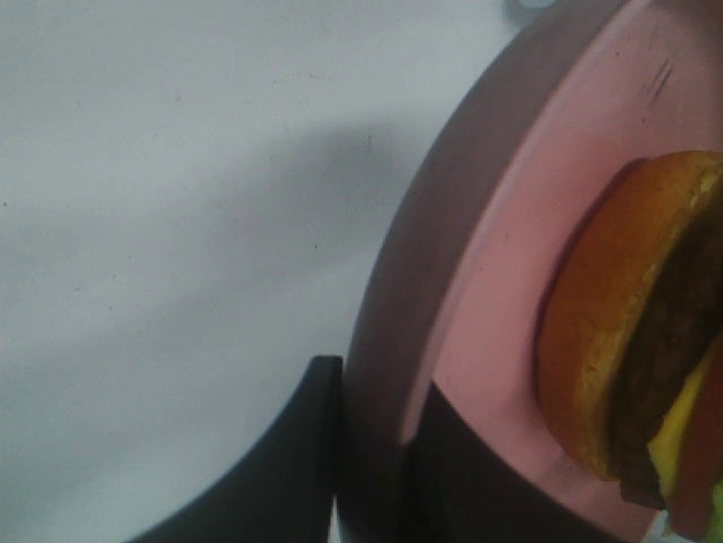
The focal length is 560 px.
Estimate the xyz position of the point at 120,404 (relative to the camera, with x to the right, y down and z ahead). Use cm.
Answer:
(-11.4, 7.3, 26.9)

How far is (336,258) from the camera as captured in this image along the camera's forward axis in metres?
0.338

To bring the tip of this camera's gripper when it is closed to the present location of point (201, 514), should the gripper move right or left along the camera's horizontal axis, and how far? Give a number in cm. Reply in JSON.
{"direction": "left", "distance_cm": 1.8}

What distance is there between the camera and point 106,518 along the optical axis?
0.278 metres

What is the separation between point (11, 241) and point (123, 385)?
84 millimetres

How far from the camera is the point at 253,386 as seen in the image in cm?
31.9

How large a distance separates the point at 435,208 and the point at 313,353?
27.5 cm

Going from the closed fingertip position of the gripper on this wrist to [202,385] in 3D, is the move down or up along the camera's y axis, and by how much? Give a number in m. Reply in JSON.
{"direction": "down", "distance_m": 0.040}

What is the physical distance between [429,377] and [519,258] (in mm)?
58

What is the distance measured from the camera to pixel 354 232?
1.123 feet

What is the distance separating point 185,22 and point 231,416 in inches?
7.98

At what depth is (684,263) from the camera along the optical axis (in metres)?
0.129

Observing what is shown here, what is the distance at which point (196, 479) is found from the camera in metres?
0.307

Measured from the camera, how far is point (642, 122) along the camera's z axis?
0.134 metres

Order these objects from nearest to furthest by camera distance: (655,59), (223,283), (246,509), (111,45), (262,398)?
(246,509) → (655,59) → (111,45) → (223,283) → (262,398)

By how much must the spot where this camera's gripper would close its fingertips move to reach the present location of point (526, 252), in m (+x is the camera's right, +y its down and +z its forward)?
(0.038, -0.030, 0.009)

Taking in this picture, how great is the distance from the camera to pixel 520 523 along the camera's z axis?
0.062m

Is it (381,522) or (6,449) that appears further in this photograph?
(6,449)

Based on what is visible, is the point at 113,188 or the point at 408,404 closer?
the point at 408,404

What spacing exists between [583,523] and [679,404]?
0.072 m

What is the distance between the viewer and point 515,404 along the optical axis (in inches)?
5.52

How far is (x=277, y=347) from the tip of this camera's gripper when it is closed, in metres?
0.211

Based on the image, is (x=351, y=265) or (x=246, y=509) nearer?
(x=246, y=509)

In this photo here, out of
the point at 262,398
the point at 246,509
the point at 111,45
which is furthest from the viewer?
the point at 262,398

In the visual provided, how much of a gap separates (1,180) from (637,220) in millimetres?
220

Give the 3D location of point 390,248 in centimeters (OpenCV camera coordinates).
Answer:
(0.4, 0.0, 8.5)

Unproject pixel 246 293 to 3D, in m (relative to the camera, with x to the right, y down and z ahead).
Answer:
(-0.061, 0.024, 0.301)
